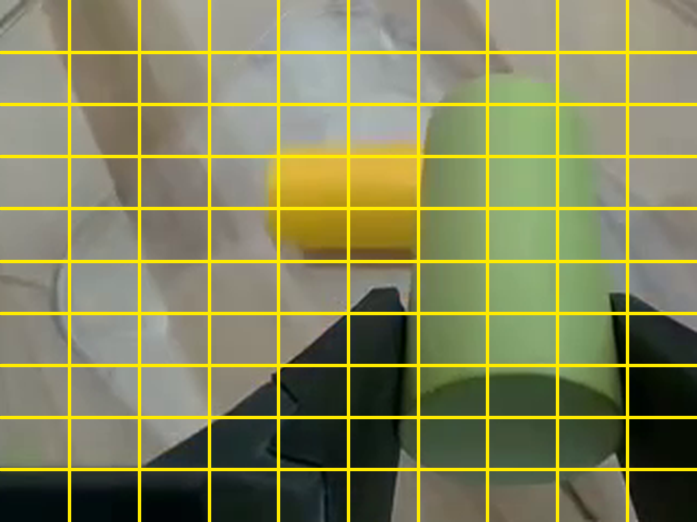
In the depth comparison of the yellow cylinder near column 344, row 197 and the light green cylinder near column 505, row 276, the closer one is the light green cylinder.
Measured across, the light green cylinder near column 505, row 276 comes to 2.8 cm.
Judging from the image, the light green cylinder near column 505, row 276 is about 6.4 cm long.
